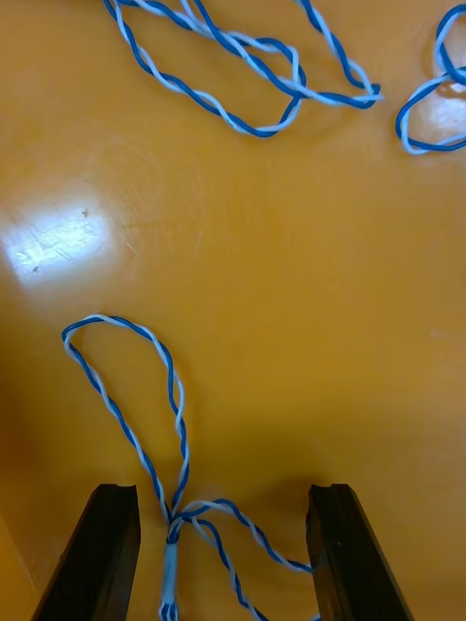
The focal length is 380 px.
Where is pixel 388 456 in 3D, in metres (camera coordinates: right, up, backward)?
(0.044, -0.040, -0.103)

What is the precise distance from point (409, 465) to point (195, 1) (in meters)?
0.124

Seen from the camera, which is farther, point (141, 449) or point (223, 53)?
point (141, 449)

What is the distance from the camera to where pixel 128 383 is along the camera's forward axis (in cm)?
10.5

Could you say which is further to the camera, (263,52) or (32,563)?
(32,563)

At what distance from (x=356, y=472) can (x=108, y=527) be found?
0.065 metres

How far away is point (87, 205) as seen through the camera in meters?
0.095

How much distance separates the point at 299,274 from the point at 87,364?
6.2 centimetres

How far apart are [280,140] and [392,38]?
0.100ft

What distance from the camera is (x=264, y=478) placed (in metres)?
0.107

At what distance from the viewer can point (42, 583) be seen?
123mm

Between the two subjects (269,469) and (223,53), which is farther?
(269,469)

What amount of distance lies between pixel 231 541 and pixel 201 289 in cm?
7.6

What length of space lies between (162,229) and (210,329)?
0.092 ft

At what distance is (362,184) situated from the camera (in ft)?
0.290

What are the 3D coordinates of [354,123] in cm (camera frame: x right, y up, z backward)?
(2.9, 4.2, -8.6)

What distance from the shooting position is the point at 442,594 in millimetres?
111

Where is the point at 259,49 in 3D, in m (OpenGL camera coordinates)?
(0.008, 0.056, -0.082)

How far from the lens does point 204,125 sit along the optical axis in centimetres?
8.9

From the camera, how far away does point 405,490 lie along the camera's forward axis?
0.342ft

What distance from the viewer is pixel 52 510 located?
0.116 metres
